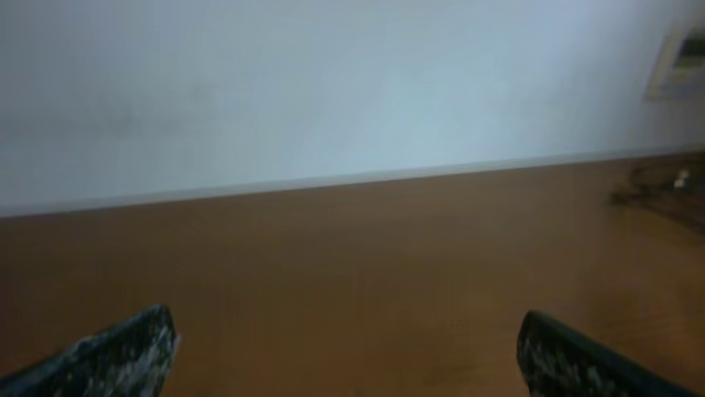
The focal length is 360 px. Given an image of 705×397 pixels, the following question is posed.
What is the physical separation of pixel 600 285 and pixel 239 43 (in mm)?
562

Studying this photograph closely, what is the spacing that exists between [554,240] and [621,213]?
15.9cm

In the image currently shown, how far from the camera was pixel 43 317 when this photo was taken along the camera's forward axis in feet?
1.12

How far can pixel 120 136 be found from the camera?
541 mm

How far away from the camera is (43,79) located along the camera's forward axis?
48.6 centimetres

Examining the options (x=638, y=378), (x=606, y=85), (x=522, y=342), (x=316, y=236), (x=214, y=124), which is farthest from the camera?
(x=606, y=85)

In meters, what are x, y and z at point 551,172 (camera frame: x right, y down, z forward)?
(0.379, -0.051, 0.681)

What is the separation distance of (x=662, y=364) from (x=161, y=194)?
2.181ft

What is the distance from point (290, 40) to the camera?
0.54 meters

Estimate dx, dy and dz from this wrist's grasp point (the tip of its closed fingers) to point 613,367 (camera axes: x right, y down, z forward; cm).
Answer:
(4.9, -0.3, -3.0)

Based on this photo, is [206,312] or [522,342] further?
[206,312]

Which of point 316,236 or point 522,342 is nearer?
point 522,342

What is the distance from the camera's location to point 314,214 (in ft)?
1.73

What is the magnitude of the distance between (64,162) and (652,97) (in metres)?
1.10

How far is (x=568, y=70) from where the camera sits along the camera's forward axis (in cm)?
67.3

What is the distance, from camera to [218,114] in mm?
561

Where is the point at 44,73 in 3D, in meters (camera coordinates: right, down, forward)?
(-0.421, -0.172, 0.483)

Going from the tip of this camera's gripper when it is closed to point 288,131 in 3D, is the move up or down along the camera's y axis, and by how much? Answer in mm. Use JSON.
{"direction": "up", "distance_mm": 146}

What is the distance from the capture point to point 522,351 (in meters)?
0.10

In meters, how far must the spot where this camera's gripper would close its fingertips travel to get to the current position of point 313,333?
0.25

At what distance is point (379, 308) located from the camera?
357mm

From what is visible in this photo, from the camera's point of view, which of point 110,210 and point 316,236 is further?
point 110,210

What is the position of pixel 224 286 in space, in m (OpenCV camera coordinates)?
(-0.139, 0.093, 0.384)

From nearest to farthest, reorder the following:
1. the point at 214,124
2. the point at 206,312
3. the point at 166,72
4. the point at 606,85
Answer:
the point at 206,312
the point at 166,72
the point at 214,124
the point at 606,85

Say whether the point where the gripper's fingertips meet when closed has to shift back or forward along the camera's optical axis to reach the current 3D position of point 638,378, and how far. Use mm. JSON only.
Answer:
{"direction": "back", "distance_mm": 34}

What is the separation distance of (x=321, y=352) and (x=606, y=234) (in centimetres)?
42.1

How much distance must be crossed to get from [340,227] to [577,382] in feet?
1.39
